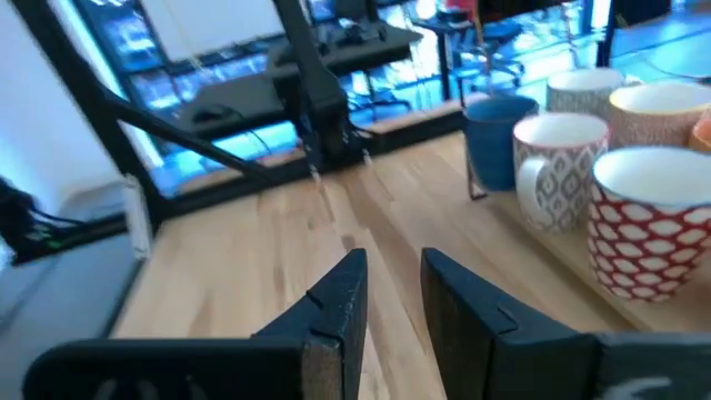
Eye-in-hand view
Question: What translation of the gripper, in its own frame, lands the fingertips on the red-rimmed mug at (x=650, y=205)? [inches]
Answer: 7.1 in right; 1.2 in down; 4.9 in forward.

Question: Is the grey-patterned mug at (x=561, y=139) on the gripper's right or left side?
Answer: Right.

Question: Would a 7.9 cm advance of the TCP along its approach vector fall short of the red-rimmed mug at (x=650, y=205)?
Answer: Yes.

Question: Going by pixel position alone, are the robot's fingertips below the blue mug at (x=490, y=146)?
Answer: Yes.

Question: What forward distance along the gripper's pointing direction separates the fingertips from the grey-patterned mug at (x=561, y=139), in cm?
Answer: 23.9 cm.

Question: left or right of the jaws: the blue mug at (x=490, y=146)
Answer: Right.

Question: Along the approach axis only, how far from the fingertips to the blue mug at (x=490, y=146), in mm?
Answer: 322 mm.

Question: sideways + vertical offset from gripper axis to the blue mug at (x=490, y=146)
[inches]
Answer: 5.5 in right; 1.3 in down.

